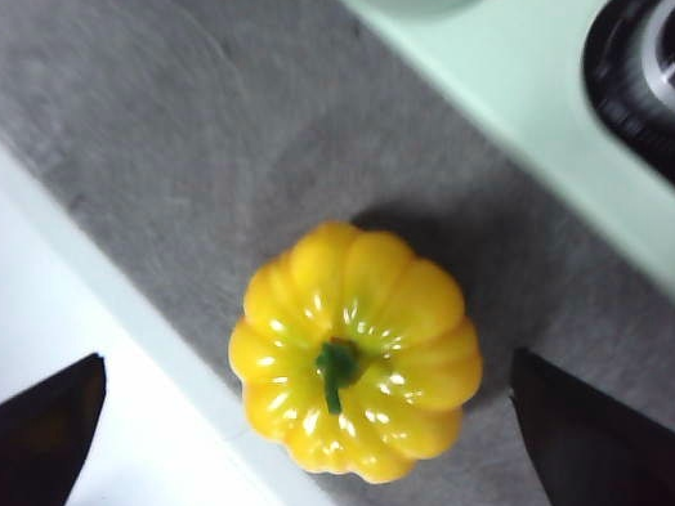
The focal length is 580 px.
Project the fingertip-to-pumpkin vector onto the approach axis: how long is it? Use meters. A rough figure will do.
0.05
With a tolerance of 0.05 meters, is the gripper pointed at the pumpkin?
yes
